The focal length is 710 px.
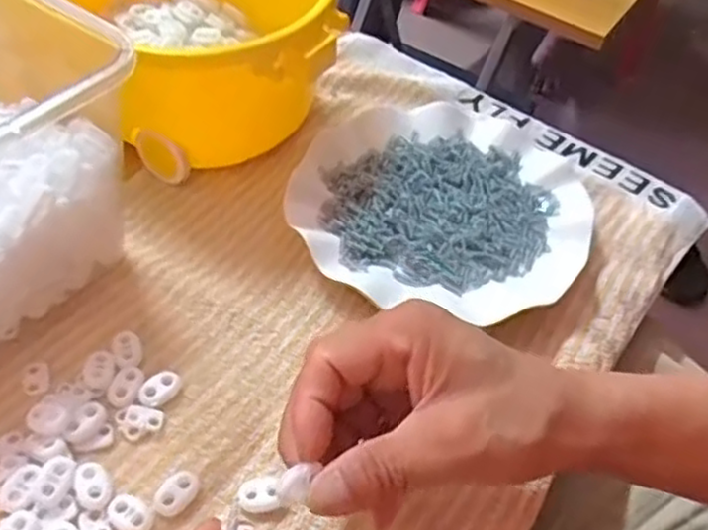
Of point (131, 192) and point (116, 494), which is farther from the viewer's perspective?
point (131, 192)

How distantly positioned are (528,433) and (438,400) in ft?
0.121

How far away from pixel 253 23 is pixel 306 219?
178 millimetres

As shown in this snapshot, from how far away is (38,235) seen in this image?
332 mm

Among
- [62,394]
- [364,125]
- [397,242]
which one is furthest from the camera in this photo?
[364,125]

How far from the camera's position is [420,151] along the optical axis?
481mm

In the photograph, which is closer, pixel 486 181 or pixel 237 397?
pixel 237 397

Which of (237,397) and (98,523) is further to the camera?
(237,397)

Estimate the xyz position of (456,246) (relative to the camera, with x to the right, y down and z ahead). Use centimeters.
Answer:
(6.3, -1.1, 43.5)

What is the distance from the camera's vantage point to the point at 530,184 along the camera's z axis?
1.542 ft

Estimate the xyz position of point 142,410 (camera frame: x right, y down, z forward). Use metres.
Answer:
(-0.105, 0.073, 0.354)

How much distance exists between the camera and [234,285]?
41.8 cm

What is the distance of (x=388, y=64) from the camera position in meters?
0.574

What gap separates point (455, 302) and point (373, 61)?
25.5cm

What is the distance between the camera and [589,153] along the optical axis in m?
0.520

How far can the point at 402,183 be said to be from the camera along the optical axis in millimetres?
461

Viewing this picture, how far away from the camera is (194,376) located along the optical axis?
0.375m

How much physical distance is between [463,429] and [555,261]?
7.81 inches

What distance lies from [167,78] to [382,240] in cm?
15.5

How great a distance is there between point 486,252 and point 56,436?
0.258 metres

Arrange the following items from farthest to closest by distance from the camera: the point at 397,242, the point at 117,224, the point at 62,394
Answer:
the point at 397,242
the point at 117,224
the point at 62,394

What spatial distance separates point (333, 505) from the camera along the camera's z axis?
0.880 ft

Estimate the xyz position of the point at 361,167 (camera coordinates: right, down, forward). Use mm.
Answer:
(5, -63, 461)
